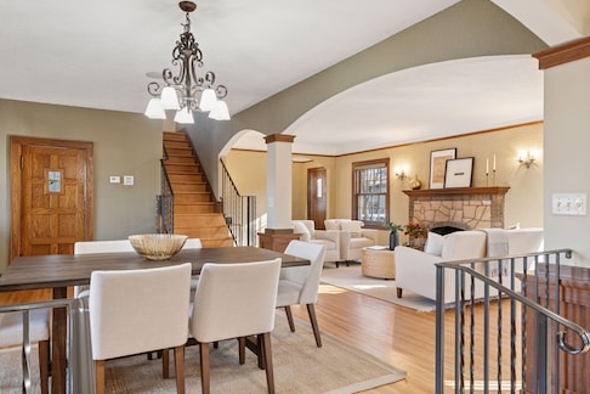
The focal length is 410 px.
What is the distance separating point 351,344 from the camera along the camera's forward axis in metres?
3.37

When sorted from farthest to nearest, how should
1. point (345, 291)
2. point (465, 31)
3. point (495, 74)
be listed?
point (345, 291) → point (495, 74) → point (465, 31)

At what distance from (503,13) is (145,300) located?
107 inches

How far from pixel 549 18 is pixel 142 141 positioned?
5510mm

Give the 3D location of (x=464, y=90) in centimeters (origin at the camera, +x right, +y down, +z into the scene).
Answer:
(203, -127, 518)

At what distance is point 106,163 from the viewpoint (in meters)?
6.02

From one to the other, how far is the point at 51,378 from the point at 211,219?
184 inches

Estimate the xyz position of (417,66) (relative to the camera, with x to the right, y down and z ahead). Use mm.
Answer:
(925, -993, 3266)

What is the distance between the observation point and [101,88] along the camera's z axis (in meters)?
4.87

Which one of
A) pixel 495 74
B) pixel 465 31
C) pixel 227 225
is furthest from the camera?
pixel 227 225

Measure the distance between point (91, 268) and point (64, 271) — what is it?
0.52 ft

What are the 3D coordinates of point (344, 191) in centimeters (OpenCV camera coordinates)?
(119, -12, 1029)

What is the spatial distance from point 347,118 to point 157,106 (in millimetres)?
4386

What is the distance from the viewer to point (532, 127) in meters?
6.65

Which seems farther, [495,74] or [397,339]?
[495,74]

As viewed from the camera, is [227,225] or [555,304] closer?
[555,304]

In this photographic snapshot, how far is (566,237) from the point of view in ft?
7.68

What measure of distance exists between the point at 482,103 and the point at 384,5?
3462 mm

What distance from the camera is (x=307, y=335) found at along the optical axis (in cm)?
357

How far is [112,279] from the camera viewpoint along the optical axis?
6.25 ft

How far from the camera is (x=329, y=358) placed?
3050 millimetres

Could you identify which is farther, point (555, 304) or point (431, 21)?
point (431, 21)

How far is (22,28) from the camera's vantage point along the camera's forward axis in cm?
317
